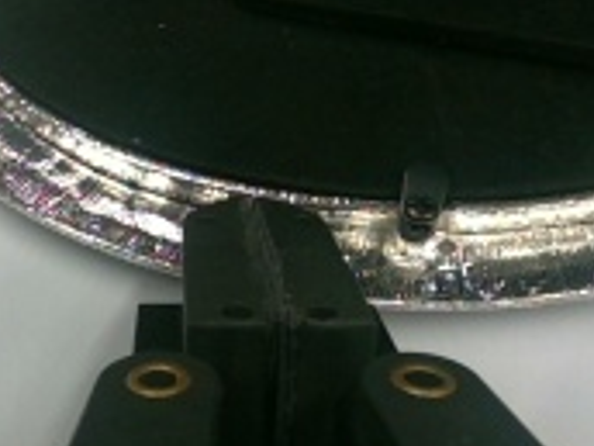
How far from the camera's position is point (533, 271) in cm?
10.5

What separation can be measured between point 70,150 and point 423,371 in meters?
0.063

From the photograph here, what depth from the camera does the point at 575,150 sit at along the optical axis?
0.118m

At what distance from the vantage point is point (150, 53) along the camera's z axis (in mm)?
124

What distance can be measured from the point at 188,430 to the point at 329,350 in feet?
0.063

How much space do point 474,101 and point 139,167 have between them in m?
0.053

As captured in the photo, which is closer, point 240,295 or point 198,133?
point 240,295

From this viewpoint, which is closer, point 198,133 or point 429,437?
point 429,437

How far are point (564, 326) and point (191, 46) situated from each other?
7.1 cm

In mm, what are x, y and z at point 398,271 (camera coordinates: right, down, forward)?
(13, 7, 104)

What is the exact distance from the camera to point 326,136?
0.115 metres

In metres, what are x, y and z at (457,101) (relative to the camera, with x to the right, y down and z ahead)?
(0.024, -0.018, 0.123)

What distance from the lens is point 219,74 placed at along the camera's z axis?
0.400ft

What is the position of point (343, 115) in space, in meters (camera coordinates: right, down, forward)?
(0.007, -0.016, 0.119)

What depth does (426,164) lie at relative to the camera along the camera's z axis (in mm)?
112

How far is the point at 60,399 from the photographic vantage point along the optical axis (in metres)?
0.103

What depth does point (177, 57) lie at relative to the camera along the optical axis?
0.124 meters

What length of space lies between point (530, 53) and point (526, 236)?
39 mm

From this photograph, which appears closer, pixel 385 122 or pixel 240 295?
pixel 240 295

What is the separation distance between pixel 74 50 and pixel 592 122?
0.082 meters

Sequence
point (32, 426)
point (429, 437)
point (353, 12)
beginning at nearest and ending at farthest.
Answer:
point (429, 437)
point (32, 426)
point (353, 12)

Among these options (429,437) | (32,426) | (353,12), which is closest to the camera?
(429,437)

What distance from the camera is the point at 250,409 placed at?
7.8 cm
